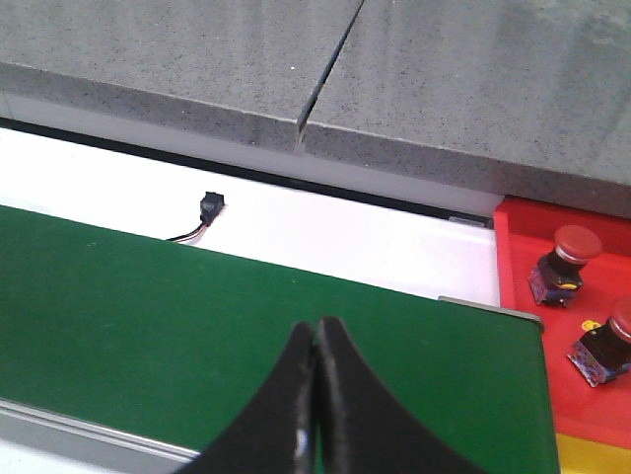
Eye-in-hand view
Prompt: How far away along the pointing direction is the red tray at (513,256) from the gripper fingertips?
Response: 36.4 centimeters

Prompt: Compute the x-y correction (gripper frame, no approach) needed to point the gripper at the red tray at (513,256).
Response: Right: 20.1 centimeters and down: 13.5 centimeters

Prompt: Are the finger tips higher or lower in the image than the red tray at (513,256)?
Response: Lower

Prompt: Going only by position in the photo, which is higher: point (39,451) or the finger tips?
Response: The finger tips

